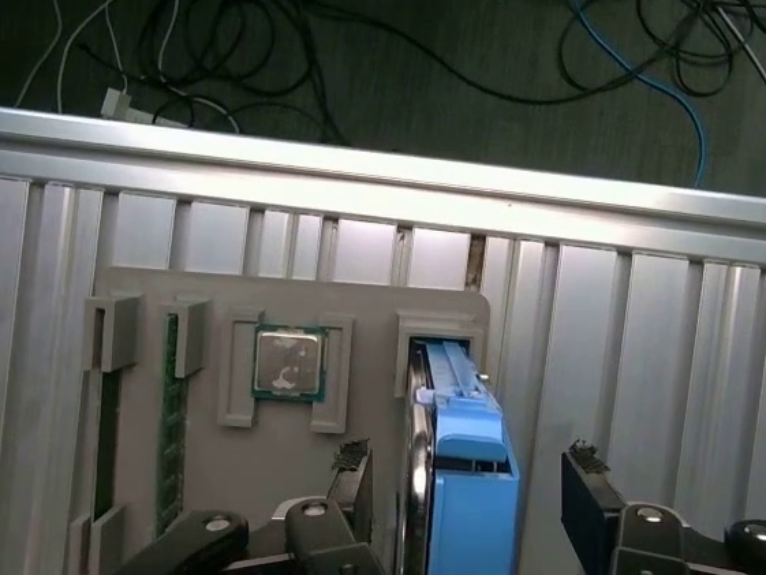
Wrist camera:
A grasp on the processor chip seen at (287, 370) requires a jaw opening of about 3.4 centimeters.
